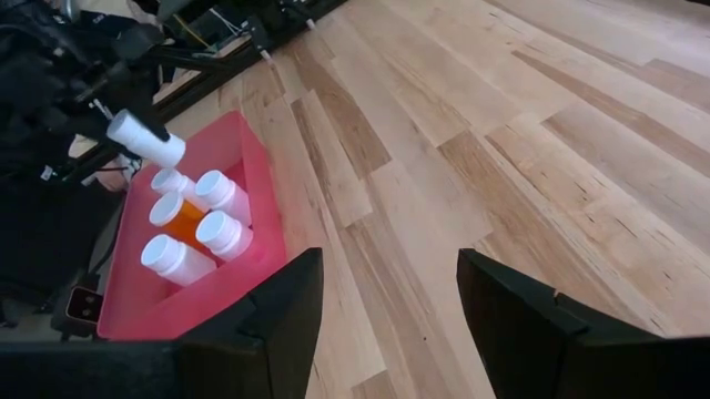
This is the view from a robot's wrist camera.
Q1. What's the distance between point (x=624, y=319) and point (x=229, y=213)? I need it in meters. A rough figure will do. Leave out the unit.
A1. 0.37

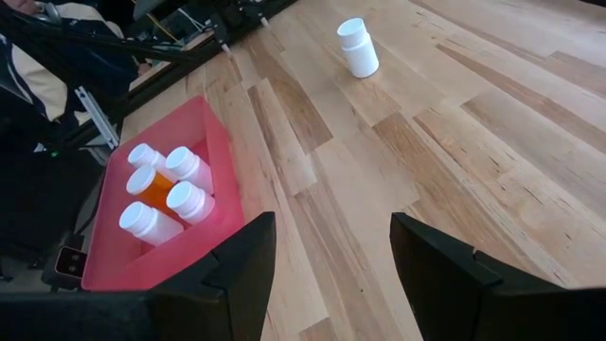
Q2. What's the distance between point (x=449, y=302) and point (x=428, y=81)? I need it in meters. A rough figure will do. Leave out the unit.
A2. 0.36

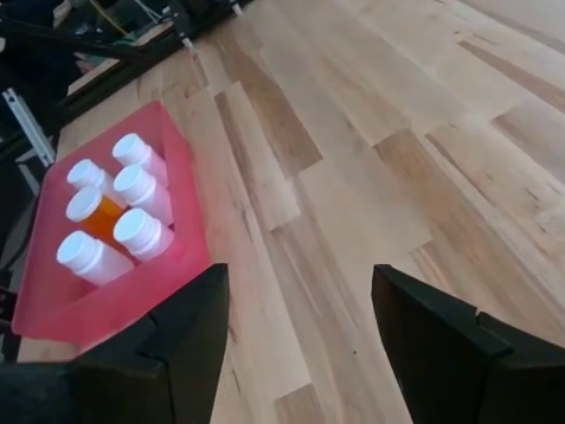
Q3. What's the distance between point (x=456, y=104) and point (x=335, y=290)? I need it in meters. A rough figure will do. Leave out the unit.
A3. 0.21

